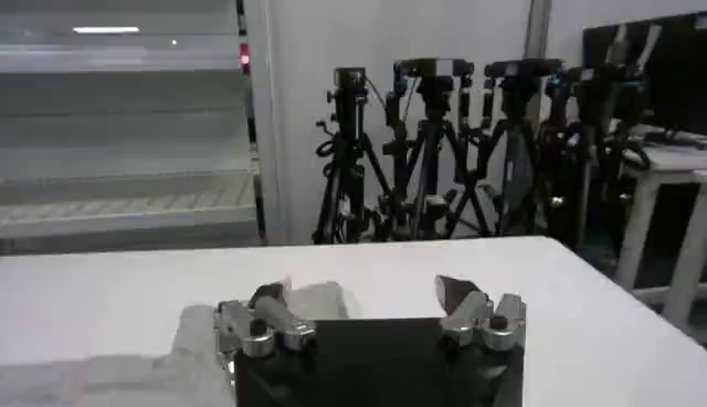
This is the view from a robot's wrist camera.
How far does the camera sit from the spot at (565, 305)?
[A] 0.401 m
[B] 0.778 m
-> A
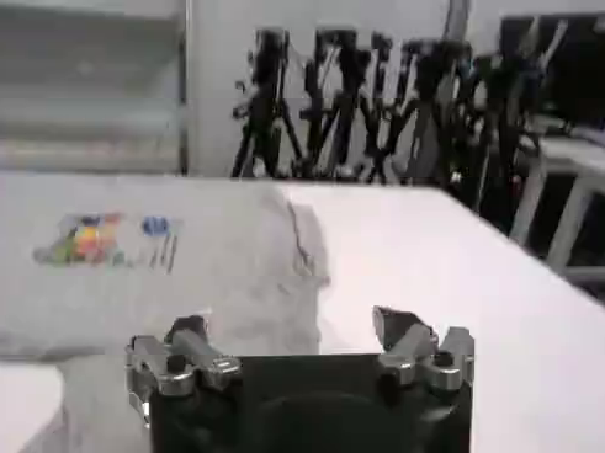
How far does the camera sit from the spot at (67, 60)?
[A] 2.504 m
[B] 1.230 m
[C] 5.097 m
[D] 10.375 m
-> B
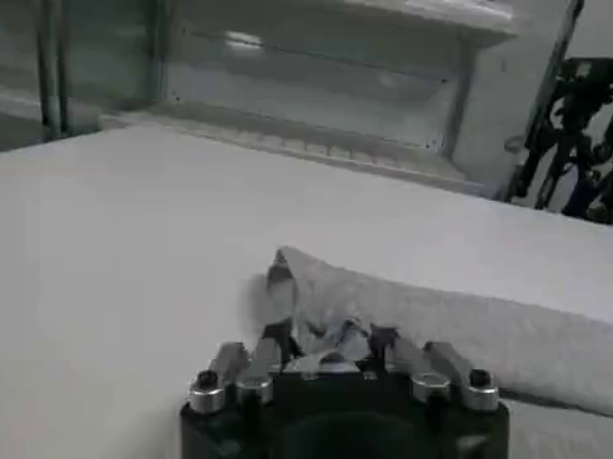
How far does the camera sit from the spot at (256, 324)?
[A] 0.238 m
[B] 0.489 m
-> A
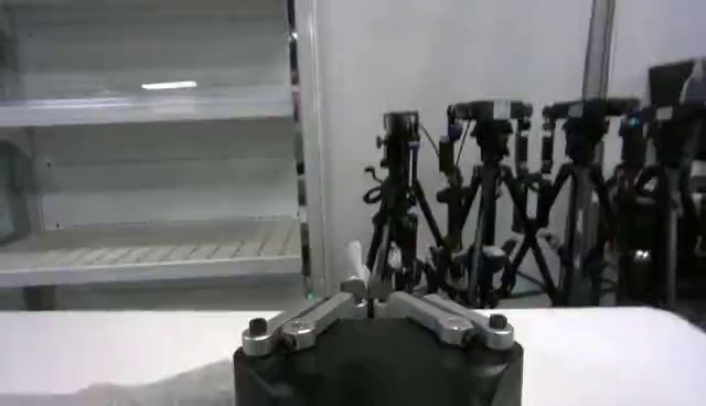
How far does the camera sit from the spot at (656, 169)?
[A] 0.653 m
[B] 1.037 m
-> B
